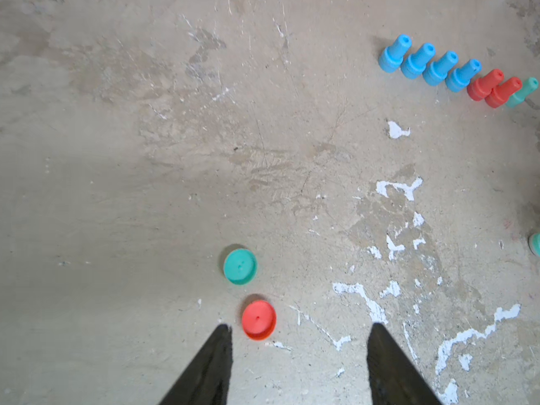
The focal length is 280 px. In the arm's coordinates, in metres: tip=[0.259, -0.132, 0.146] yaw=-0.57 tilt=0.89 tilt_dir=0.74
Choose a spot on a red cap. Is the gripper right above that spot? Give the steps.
Red cap: at (259, 319)
Spot straight below the gripper: (250, 319)
Error right in the picture ≈ 0.007 m
Error up in the picture ≈ 0.000 m
Picture right, in the arm's axes = (cos(yaw), sin(yaw)) = (cos(-0.57), sin(-0.57)) = (0.842, -0.540)
Picture up, in the arm's axes = (-sin(yaw), cos(yaw)) = (0.540, 0.842)
Move = error right · picture right + error up · picture up = 0.007 · (0.842, -0.540) + 0.000 · (0.540, 0.842) = (0.006, -0.004) m
Goal = tip + move = (0.259, -0.132) + (0.006, -0.004) = (0.265, -0.136) m
Length of the move = √(0.006² + (-0.004)²) = 0.007 m
Lined up (within 0.02 m)? 0.007 < 0.02, so yes
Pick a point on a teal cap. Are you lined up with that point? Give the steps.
Teal cap: at (239, 266)
Spot straight below the gripper: (250, 319)
Error right in the picture ≈ -0.011 m
Error up in the picture ≈ 0.036 m
Picture right, in the arm's axes = (cos(yaw), sin(yaw)) = (cos(-0.57), sin(-0.57)) = (0.842, -0.540)
Picture up, in the arm's axes = (-sin(yaw), cos(yaw)) = (0.540, 0.842)
Move = error right · picture right + error up · picture up = -0.011 · (0.842, -0.540) + 0.036 · (0.540, 0.842) = (0.010, 0.036) m
Goal = tip + move = (0.259, -0.132) + (0.010, 0.036) = (0.269, -0.096) m
Length of the move = √(0.010² + 0.036²) = 0.037 m
Lined up (within 0.02 m)? 0.037 ≥ 0.02, so no
